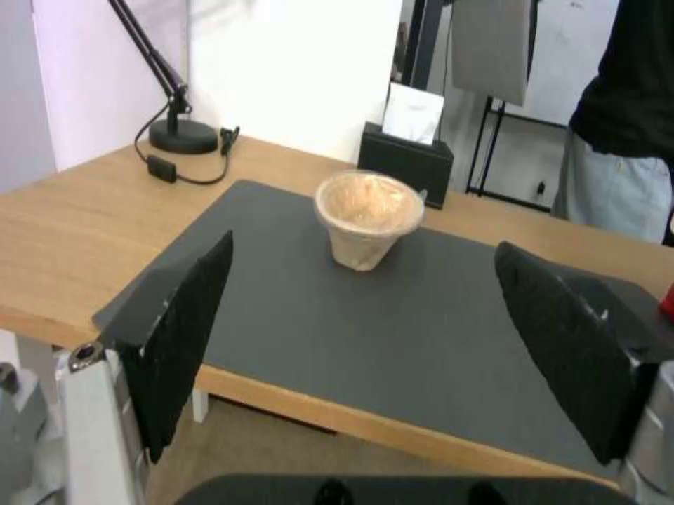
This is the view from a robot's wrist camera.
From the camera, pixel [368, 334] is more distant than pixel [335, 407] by 7.8 centimeters.
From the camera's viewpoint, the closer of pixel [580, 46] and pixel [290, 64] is pixel [290, 64].
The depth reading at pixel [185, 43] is 85.7 centimeters.
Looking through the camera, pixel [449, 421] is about 31.7 centimeters away.
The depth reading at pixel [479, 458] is 30.2 centimeters.
